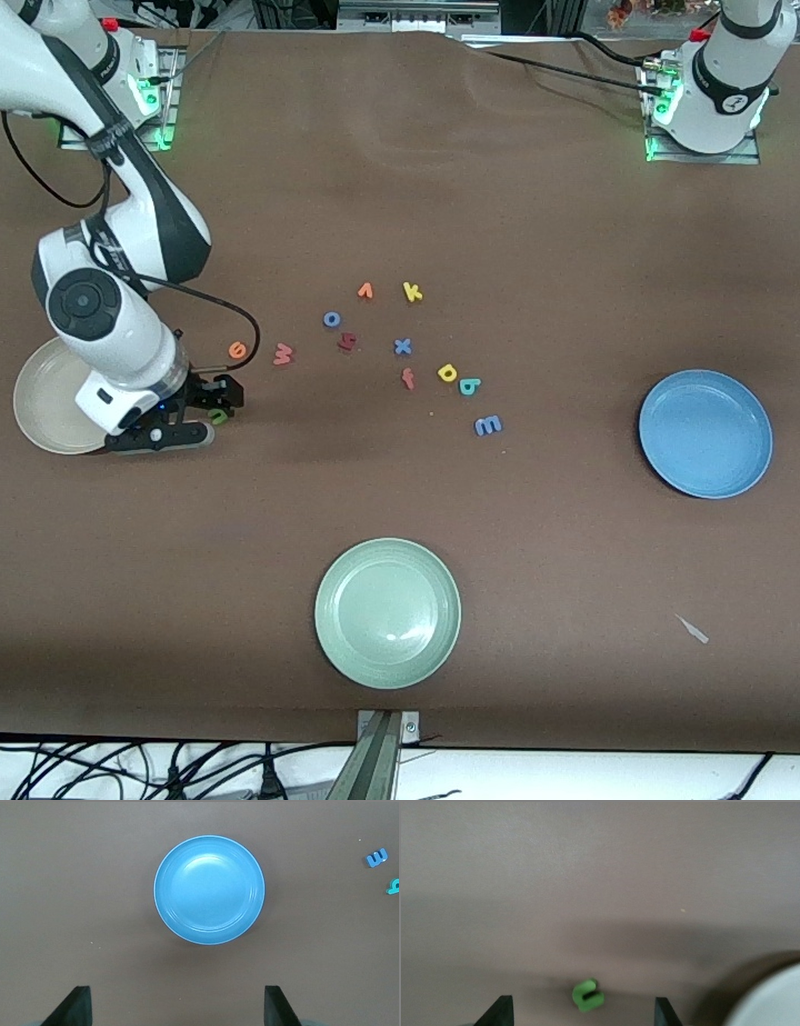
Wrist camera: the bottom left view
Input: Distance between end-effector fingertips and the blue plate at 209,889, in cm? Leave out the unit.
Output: 38.3
